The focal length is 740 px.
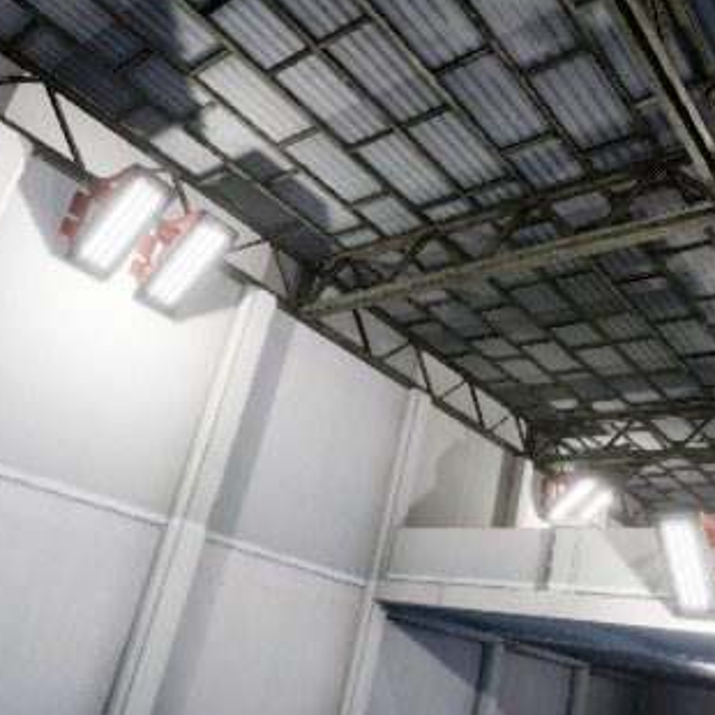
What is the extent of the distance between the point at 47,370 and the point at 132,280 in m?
1.79

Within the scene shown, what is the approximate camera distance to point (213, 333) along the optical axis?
1208 centimetres

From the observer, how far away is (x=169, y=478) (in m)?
11.2

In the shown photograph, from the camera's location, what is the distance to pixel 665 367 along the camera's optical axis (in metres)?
13.9

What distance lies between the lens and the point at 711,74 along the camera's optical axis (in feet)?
24.9

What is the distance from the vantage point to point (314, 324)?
13522mm

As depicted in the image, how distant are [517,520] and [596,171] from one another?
9.46m

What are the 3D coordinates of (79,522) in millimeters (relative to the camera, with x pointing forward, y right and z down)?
(10257, -3534, 2207)

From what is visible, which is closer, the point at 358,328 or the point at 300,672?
the point at 300,672

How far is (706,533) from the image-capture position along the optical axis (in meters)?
9.26

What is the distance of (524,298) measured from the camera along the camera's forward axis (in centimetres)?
1297

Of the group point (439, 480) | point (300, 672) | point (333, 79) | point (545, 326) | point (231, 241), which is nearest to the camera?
point (333, 79)

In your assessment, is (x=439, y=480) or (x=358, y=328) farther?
(x=439, y=480)

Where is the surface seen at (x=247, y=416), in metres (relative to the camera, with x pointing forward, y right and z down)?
(12.28, -1.67, 0.99)

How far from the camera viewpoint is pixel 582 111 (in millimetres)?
8790

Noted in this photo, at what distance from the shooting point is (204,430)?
11.5m

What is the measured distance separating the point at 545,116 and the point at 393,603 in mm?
8615

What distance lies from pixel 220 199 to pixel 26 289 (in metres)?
3.42

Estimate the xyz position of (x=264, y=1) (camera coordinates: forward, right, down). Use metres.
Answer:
(8.70, -0.92, -3.84)

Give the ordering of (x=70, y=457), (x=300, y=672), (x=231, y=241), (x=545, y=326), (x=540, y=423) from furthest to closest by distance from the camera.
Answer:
(x=540, y=423) > (x=545, y=326) > (x=300, y=672) > (x=231, y=241) > (x=70, y=457)

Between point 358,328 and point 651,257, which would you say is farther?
point 358,328

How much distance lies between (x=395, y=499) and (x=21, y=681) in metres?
6.68

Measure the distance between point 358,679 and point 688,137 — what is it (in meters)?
10.2
